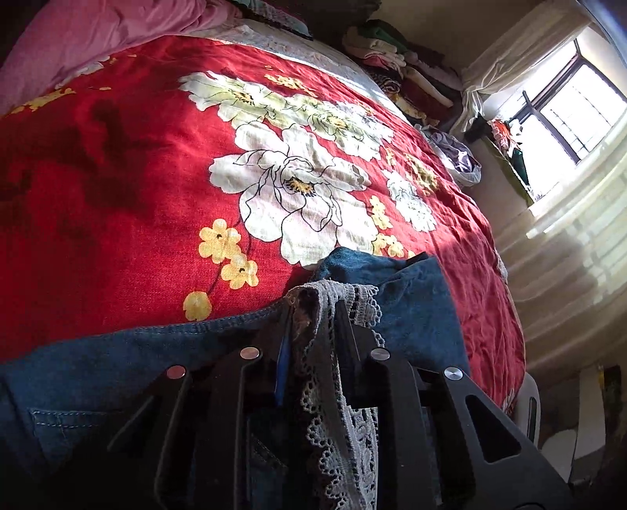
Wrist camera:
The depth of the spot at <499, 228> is 129.5 cm.
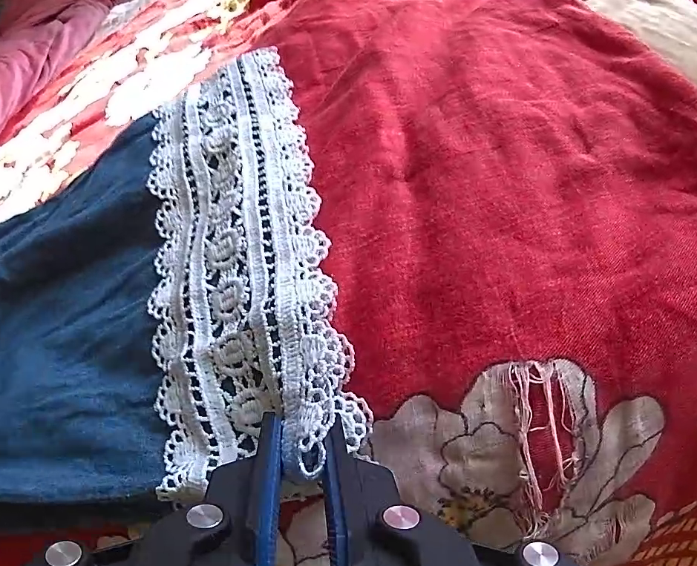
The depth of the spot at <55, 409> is 15.0 cm.
